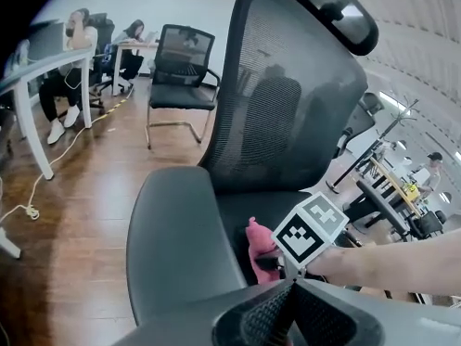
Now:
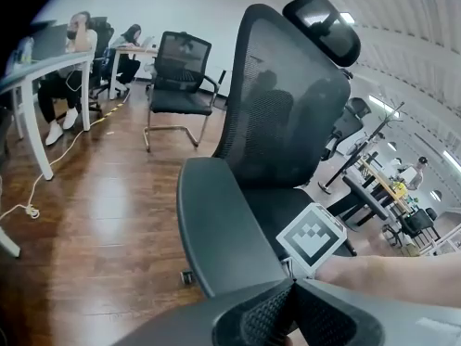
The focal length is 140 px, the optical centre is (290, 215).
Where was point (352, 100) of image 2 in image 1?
[365, 95]
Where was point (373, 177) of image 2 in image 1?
[383, 177]
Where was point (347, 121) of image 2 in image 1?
[357, 117]
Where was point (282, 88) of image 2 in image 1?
[288, 76]
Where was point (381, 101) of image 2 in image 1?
[392, 98]
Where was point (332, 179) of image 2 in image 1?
[340, 178]
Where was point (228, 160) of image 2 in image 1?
[223, 161]
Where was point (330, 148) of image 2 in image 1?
[340, 146]
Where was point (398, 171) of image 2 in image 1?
[411, 172]
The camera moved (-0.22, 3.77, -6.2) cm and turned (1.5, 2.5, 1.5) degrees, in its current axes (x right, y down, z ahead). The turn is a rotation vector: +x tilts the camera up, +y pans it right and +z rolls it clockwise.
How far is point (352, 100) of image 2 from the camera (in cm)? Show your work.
In image 1: (365, 95)
Lens distortion: too large to triangulate
Depth by eye ≈ 106.0 cm
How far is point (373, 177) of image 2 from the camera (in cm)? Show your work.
In image 1: (383, 177)
Lens distortion: too large to triangulate
Depth by eye ≈ 167.4 cm
